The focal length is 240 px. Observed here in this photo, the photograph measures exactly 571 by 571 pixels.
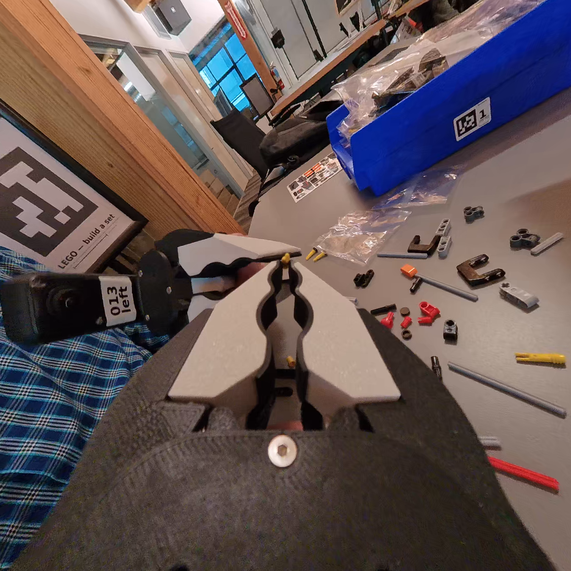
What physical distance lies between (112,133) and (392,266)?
0.67 metres

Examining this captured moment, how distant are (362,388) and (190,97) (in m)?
5.74

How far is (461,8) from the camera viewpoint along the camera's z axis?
297.0cm

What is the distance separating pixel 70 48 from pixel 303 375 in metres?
0.84

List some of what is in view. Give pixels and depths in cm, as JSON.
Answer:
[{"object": "blue bin", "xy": [438, 123], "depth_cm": 30.3}, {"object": "grey counter", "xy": [509, 333], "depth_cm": 16.4}]

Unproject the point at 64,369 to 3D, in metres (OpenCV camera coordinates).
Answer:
(-0.221, 0.085, 0.240)

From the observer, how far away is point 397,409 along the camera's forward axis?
0.200 feet

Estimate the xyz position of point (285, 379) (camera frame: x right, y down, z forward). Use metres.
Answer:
(0.000, 0.097, 0.248)

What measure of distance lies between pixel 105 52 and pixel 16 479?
4.81 meters

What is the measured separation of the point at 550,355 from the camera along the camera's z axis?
0.467 feet

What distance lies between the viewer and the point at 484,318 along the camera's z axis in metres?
0.18

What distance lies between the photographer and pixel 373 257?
291mm

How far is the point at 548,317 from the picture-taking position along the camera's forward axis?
0.16 metres

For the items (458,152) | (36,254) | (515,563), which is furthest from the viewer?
(36,254)

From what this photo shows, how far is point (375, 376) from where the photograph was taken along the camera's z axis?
2.73 inches

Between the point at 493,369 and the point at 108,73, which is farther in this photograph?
the point at 108,73

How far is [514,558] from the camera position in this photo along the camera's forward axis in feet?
0.12

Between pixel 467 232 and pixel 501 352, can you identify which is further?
pixel 467 232
